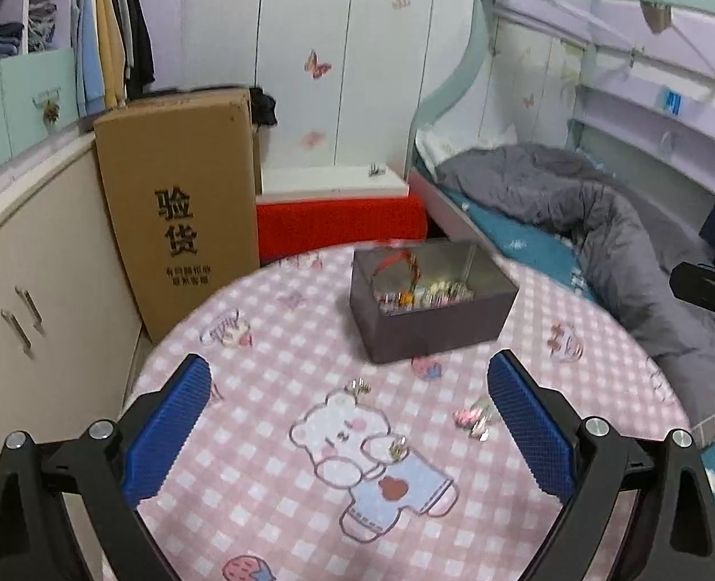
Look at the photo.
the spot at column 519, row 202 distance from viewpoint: 120.1 cm
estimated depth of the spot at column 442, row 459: 24.4 cm
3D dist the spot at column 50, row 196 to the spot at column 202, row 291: 59.5 cm
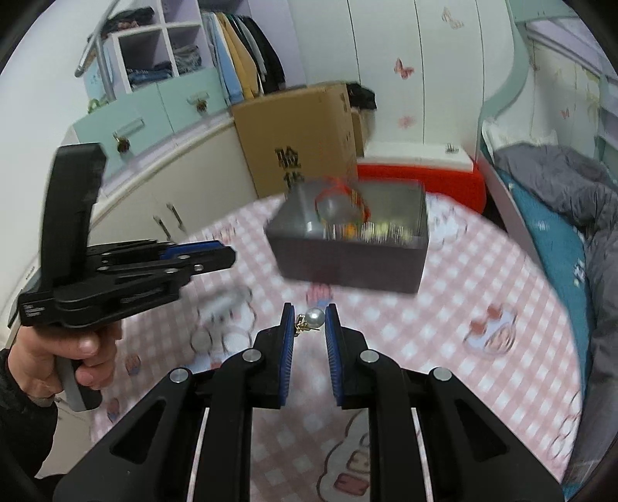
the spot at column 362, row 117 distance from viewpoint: 116.3 cm
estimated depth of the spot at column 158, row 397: 4.8 cm
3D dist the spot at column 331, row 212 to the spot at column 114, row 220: 63.3 cm
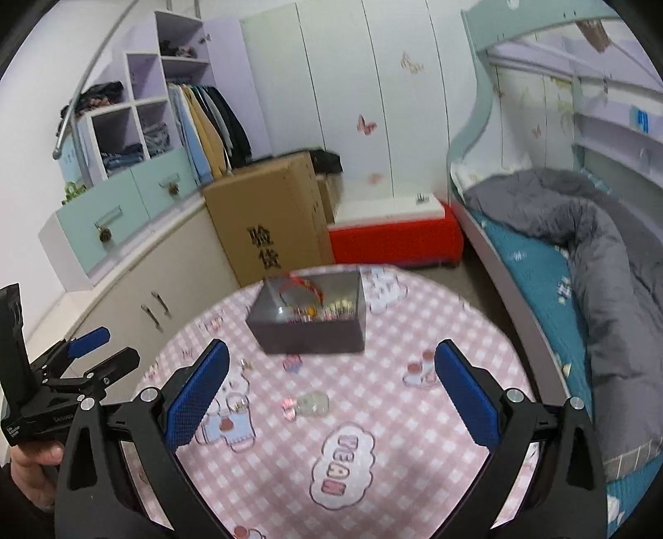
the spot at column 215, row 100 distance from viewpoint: 110.6 cm
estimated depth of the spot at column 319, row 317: 37.6 cm
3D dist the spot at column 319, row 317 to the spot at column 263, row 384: 13.0 cm
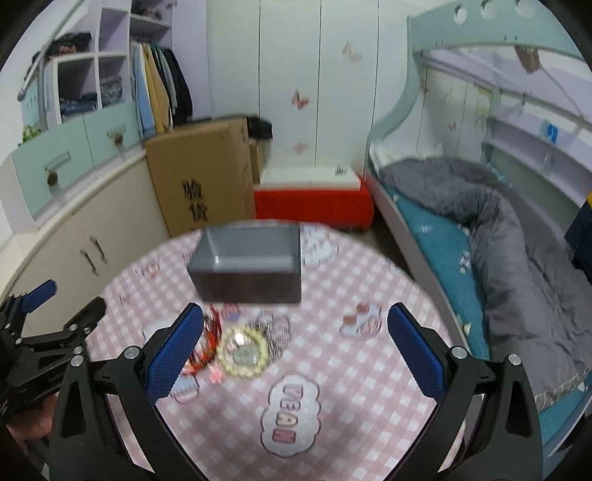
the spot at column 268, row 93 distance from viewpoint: 129.4 cm
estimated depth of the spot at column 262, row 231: 33.4 cm
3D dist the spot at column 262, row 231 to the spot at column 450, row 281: 70.5 cm
